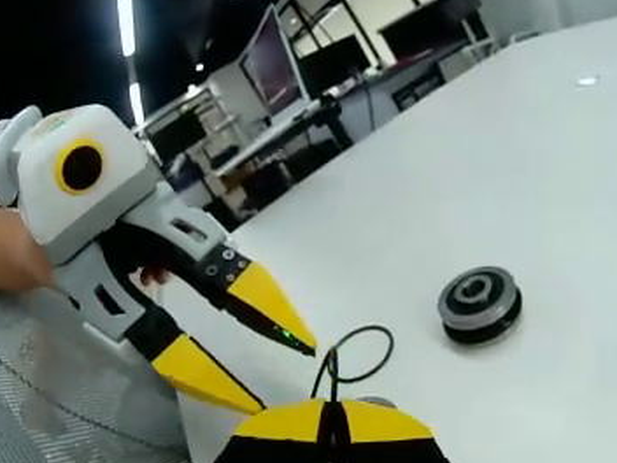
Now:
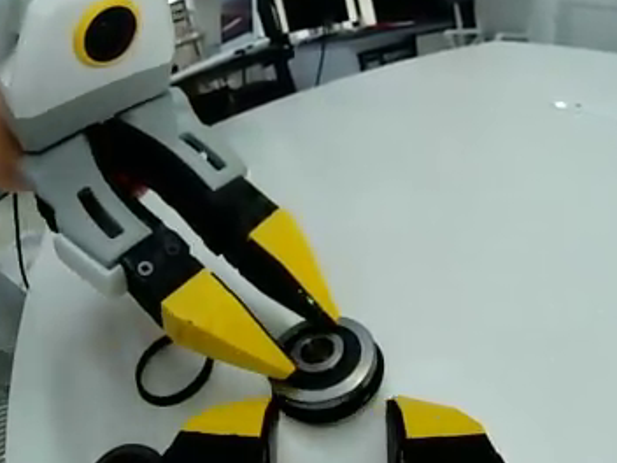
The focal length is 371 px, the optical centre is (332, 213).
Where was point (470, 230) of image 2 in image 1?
[541, 194]
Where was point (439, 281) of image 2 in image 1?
[530, 232]
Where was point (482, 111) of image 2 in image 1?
[521, 108]
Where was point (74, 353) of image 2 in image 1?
[248, 377]
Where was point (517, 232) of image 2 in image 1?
[575, 184]
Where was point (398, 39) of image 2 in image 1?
[423, 70]
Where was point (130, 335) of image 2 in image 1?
hidden
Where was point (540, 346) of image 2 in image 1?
[613, 246]
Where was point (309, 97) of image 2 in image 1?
[369, 142]
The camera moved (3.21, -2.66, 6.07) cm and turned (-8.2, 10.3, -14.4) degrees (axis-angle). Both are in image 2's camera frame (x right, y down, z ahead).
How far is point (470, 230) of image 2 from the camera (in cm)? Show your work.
In image 1: (541, 194)
Lens distortion: too large to triangulate
Estimated depth ~ 20.4 cm
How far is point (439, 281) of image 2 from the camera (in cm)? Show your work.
In image 1: (530, 232)
Lens distortion: too large to triangulate
Estimated depth ~ 17.5 cm
